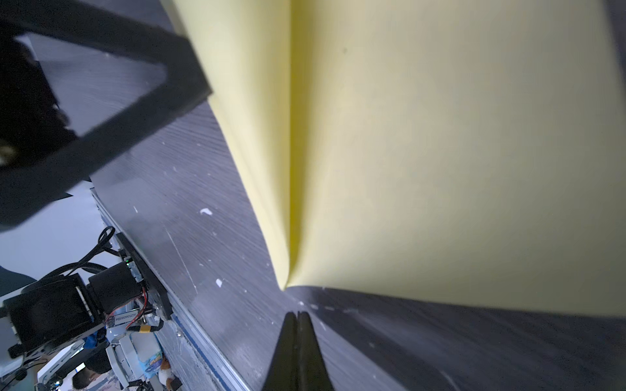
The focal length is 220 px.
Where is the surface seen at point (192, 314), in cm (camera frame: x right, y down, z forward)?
(-13.2, 13.5, 26.9)

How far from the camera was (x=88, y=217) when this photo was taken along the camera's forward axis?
54.0cm

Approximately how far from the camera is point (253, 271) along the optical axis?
4.94 inches

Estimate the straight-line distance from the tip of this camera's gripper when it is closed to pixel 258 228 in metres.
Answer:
0.043

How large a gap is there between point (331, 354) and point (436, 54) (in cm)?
11.4

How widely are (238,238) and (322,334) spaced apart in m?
0.062

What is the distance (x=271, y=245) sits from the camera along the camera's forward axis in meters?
0.099

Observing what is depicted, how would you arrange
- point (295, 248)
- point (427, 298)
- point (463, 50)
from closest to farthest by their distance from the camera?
point (463, 50) → point (427, 298) → point (295, 248)

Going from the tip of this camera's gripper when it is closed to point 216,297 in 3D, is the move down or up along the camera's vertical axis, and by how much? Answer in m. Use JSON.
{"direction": "down", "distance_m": 0.029}

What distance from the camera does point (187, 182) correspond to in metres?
0.141

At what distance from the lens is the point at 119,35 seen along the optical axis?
6.4 centimetres

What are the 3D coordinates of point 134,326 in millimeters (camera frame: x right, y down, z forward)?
(-284, 208, 375)

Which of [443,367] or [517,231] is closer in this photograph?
[517,231]

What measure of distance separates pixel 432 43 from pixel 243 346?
215 mm

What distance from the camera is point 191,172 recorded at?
0.132m

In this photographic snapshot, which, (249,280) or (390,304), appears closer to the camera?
(390,304)

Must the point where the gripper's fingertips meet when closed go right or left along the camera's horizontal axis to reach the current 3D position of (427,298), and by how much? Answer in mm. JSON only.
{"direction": "right", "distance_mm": 37}

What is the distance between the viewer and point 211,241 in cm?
15.0

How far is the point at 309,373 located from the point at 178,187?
0.138 metres

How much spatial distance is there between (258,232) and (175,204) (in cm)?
10.1

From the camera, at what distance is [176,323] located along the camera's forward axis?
34.5 centimetres

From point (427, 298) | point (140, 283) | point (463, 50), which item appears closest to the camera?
point (463, 50)

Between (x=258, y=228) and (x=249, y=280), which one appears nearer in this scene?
(x=258, y=228)

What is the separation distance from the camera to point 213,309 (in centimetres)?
20.3

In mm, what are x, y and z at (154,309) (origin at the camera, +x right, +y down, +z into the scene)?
(-246, 177, 370)

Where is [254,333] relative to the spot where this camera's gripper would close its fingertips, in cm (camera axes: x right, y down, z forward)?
(-3.2, 4.1, 6.3)
